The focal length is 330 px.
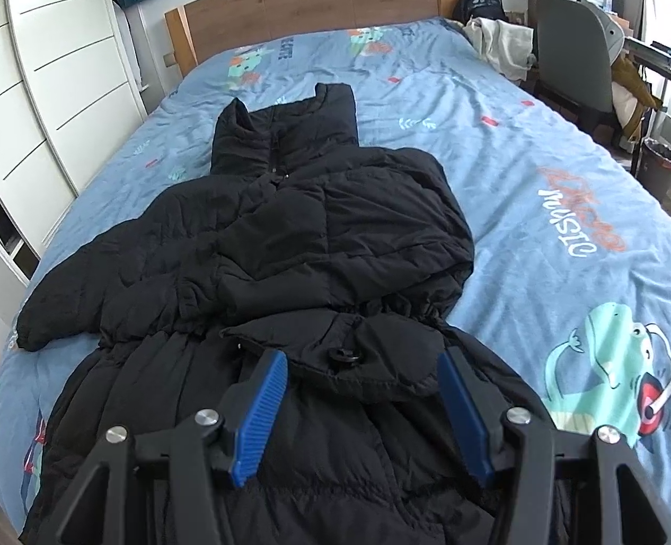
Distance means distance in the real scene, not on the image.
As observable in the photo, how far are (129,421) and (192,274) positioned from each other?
0.595 ft

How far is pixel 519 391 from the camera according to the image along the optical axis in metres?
0.21

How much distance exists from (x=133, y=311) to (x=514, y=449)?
0.39 m

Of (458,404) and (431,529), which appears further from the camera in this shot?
(431,529)

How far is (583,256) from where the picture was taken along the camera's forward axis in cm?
32.9

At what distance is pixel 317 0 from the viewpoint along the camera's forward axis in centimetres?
122.8

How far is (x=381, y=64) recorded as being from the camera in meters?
1.00

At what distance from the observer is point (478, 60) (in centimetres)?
105.0

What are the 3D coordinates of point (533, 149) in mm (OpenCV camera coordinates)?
(373, -236, 509)

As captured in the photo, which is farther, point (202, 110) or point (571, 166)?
point (202, 110)

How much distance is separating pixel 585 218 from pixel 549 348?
0.24 m

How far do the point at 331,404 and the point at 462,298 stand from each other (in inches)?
7.22

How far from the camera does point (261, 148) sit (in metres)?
0.54

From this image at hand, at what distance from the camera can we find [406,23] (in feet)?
4.10

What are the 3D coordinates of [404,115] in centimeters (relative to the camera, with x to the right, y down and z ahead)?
(15.3, -36.0, 67.6)

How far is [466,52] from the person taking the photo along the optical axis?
107.3 cm

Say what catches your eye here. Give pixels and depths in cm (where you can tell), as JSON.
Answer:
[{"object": "backpack", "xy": [481, 4], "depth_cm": 109.0}, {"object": "grey chair", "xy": [574, 54], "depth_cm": 78.6}, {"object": "black puffer coat", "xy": [314, 240], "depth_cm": 32.5}, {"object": "blue printed bed cover", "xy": [553, 166], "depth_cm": 46.5}, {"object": "bin", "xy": [661, 166]}]
